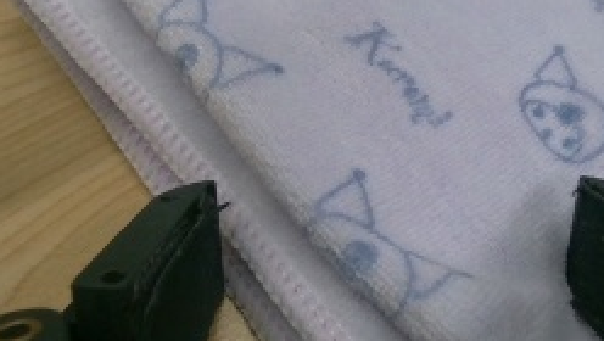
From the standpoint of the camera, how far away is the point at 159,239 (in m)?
0.07

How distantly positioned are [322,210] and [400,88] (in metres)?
0.03

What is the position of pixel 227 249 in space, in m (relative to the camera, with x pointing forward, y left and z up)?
(0.095, 0.013, -0.014)

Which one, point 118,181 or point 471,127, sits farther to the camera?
point 118,181

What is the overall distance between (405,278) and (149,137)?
5.3cm

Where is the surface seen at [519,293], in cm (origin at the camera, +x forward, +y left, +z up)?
(8.2, -3.5, -2.0)

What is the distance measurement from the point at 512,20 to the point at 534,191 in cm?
4.1

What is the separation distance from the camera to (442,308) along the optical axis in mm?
78

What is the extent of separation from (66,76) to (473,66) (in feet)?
0.31

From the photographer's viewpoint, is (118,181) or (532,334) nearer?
(532,334)

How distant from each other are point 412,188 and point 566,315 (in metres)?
0.03

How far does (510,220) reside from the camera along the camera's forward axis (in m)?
0.09

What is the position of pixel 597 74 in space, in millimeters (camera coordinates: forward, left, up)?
(105, -61, 20)

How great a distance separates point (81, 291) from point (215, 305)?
3.1cm

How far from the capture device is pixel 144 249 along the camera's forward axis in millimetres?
69

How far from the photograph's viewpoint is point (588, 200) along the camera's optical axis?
3.14 inches

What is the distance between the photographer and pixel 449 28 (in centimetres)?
10.5

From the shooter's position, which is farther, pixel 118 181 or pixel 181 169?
pixel 118 181

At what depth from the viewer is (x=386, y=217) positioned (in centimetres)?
8.5

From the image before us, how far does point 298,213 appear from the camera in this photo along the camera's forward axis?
0.09 meters

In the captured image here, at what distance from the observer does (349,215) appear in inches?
3.33
